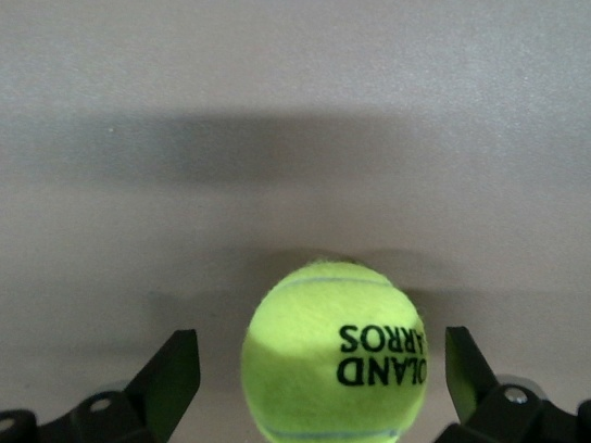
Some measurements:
To get my fingers lined up with the yellow-green tennis ball at [335, 353], which way and how far do I move sideways? Measure in mm. right 6
